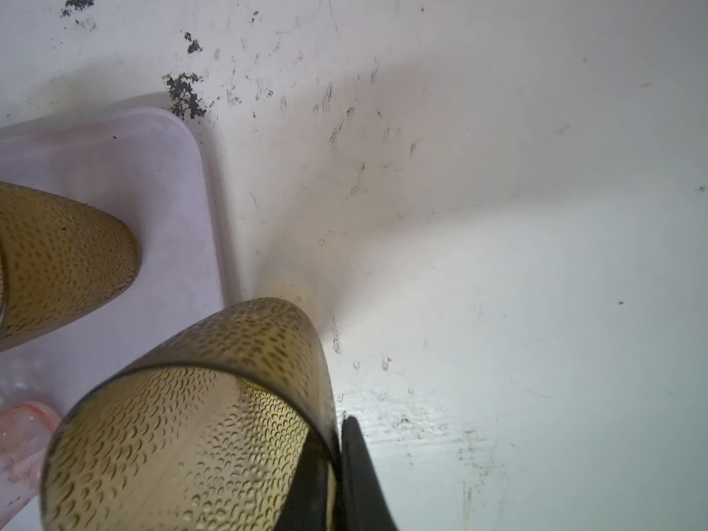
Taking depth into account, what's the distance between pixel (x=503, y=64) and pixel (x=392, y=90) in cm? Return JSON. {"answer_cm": 6}
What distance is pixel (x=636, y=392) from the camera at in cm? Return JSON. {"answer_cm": 17}
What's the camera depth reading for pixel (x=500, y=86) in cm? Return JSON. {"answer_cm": 16}
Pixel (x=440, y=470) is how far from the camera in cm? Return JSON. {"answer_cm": 18}
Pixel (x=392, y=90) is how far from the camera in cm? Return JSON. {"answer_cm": 17}
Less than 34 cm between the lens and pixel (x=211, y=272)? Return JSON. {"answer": true}
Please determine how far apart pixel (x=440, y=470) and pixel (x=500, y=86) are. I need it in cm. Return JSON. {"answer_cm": 21}
